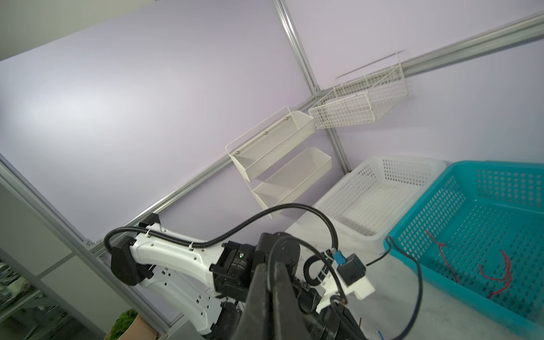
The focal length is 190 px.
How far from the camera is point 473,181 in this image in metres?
0.517

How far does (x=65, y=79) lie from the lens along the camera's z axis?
22.14 inches

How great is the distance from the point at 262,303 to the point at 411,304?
536 mm

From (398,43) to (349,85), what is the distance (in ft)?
0.618

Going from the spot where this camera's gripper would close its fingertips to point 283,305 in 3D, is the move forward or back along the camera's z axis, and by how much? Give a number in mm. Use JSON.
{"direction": "back", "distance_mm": 27}

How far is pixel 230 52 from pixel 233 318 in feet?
2.648

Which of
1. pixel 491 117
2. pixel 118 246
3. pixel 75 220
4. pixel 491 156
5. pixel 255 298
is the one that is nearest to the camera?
pixel 255 298

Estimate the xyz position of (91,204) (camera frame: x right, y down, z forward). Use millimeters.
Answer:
(-575, 122, 618)

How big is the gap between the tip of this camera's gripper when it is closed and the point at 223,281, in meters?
0.281

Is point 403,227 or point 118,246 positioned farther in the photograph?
point 403,227

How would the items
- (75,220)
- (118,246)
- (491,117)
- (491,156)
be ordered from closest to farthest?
(118,246), (491,117), (491,156), (75,220)

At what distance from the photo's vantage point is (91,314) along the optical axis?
2.667ft

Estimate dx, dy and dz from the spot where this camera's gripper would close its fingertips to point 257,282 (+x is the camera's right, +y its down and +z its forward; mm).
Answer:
(-4, -5, -15)

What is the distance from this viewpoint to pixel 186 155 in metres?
0.712

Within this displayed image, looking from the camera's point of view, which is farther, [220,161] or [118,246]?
[220,161]

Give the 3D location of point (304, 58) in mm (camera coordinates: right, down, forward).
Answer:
(155, -434, 837)

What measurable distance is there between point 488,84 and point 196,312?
82.2cm

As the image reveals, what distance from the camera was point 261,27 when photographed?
2.530 feet

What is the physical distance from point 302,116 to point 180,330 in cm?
87.6

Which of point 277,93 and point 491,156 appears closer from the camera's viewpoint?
point 491,156

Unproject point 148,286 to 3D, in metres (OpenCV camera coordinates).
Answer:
(-0.265, 0.251, 0.420)

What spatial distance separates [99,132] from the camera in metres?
0.607

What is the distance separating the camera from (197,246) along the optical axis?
0.373 metres

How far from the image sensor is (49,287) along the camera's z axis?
75.2cm

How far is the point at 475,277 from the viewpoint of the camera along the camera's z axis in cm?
40.1

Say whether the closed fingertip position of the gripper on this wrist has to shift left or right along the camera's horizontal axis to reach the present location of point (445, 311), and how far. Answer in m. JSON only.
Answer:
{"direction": "right", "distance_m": 0.359}

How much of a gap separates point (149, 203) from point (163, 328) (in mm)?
447
